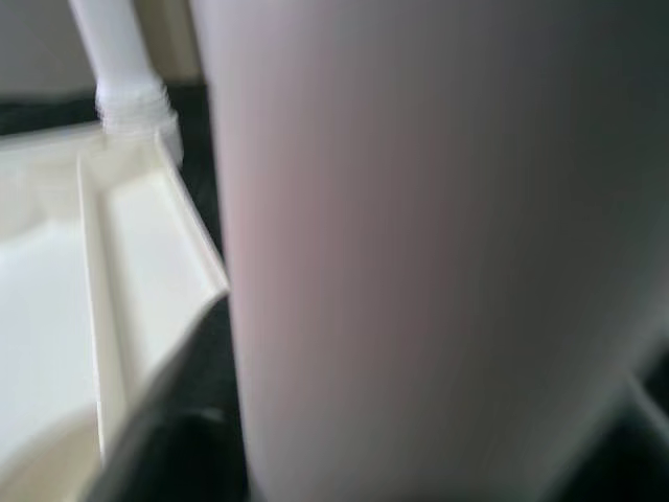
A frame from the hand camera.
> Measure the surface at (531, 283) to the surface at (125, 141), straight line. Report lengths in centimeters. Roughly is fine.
The distance is about 29 cm.
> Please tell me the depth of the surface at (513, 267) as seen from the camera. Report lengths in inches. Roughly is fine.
Somewhere near 2 in.
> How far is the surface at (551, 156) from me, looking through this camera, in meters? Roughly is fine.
That's 0.04 m.
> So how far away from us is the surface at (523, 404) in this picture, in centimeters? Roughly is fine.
I'd say 6 cm.
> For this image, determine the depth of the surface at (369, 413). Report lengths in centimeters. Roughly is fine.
That's 6 cm.
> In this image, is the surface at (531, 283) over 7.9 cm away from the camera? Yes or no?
no
